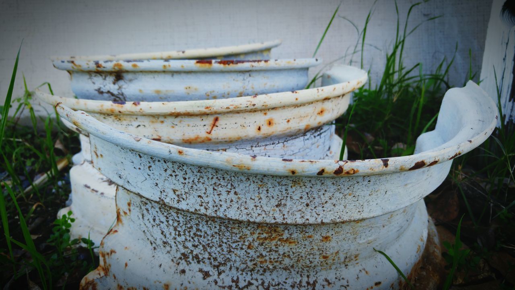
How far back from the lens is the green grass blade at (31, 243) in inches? 14.1 inches
